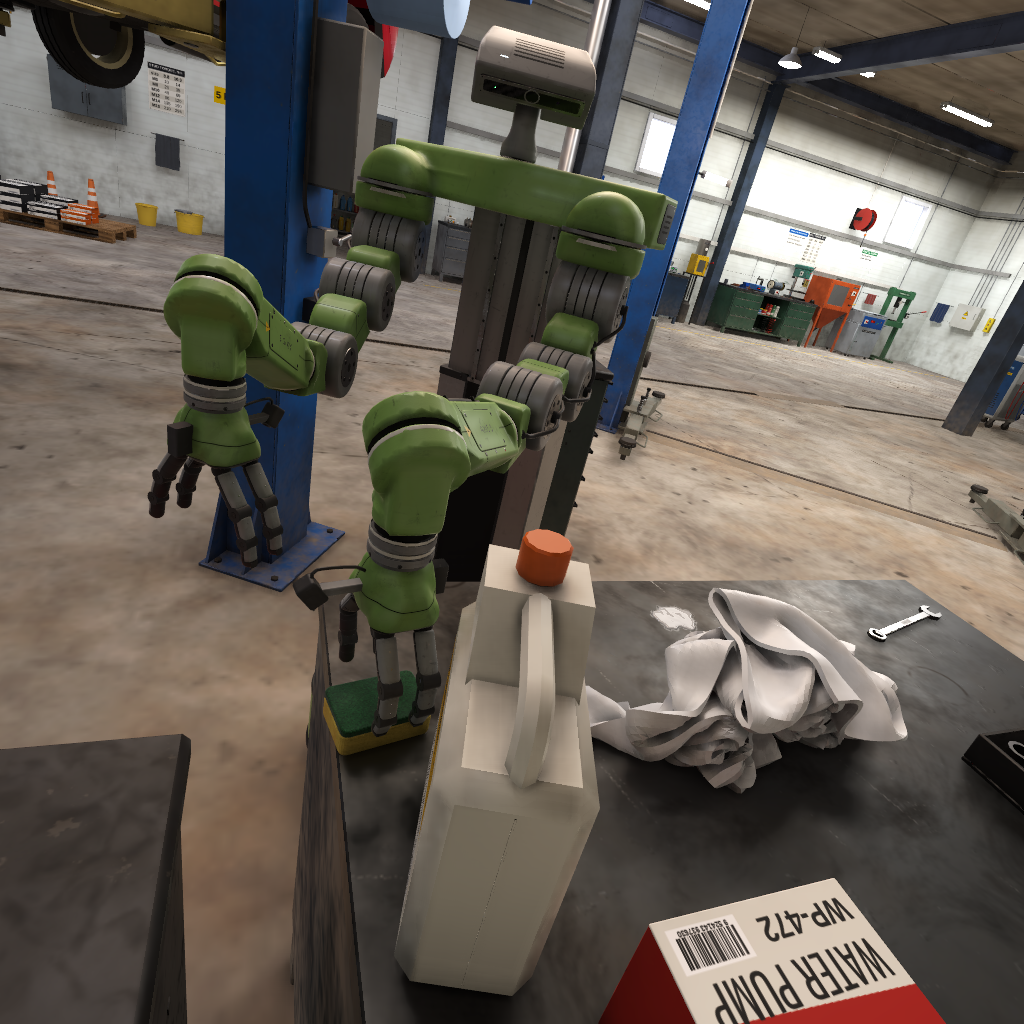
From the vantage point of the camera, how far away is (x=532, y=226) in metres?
1.15

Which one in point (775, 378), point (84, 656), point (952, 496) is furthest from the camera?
point (775, 378)

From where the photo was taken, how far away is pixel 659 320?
12005 mm

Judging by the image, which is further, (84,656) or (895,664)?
(84,656)

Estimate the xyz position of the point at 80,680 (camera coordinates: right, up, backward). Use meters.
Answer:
(-1.140, -0.445, -1.633)

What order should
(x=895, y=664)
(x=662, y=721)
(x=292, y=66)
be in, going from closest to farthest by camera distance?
(x=662, y=721)
(x=895, y=664)
(x=292, y=66)

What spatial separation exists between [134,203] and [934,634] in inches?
440.03

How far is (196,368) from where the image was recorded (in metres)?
0.61

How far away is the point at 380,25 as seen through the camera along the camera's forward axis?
2979mm

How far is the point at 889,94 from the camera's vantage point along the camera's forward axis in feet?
37.63

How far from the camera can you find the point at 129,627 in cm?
183.9

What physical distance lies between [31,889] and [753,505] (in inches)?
156.79

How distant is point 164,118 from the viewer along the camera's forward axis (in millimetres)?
8688

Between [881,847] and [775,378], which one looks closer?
[881,847]

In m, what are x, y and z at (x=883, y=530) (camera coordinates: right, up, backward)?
(2.411, -0.120, -4.013)

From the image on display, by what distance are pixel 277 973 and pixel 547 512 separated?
1673 millimetres

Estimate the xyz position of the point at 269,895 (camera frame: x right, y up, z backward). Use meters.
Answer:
(-0.495, -0.783, -1.262)

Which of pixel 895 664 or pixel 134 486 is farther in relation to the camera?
pixel 134 486

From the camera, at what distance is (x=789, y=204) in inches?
483.58

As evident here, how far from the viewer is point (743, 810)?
0.64 m

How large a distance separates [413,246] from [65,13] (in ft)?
10.95

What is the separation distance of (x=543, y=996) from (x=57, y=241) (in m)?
8.44

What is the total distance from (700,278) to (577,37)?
4.76 meters
